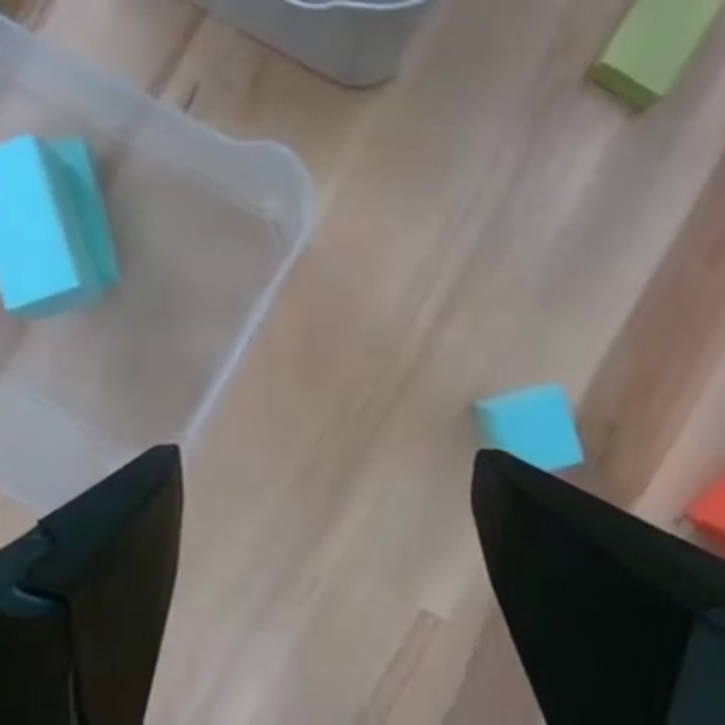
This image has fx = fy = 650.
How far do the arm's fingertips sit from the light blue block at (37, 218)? 17.5cm
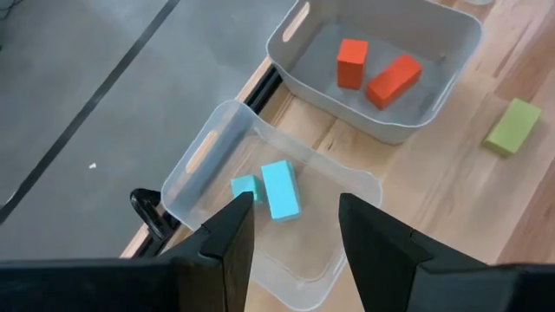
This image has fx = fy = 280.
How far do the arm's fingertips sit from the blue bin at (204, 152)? 23.5cm
